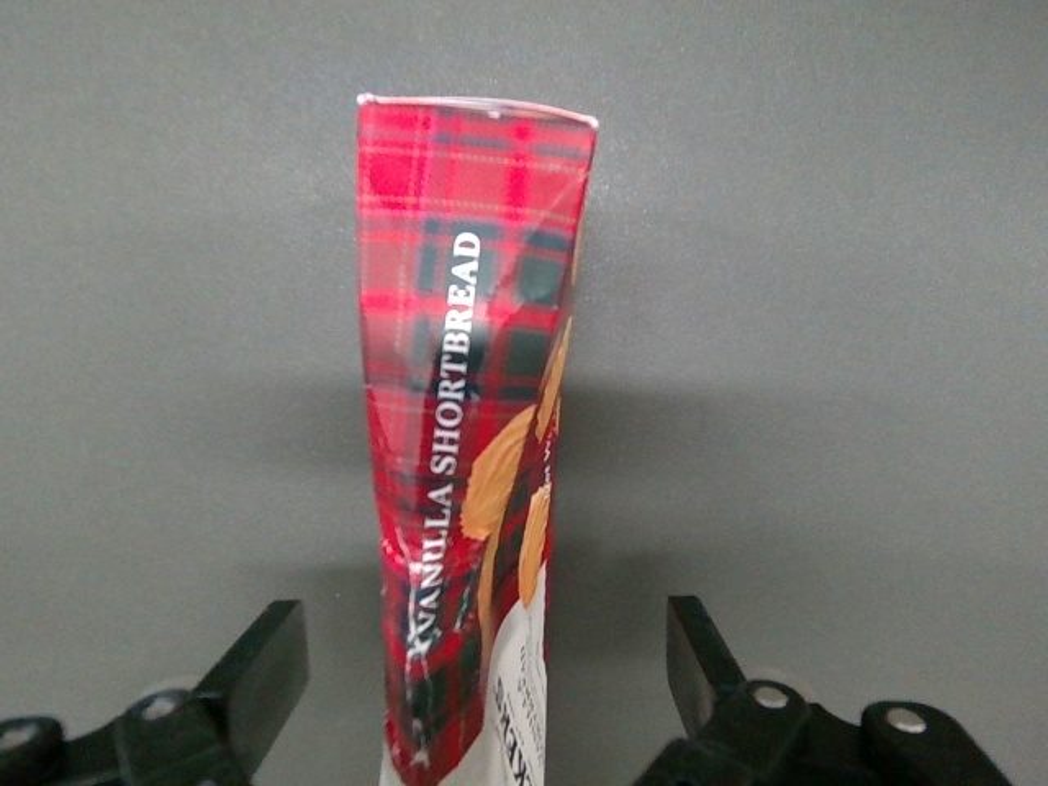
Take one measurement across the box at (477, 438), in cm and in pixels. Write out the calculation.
Real size ~ 12.4 cm
Edges: (477, 99), (477, 739)
Size in pixels = 739 - 99 = 640 px
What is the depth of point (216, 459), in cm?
22.0
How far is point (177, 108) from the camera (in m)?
0.20
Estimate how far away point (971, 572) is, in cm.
23.5
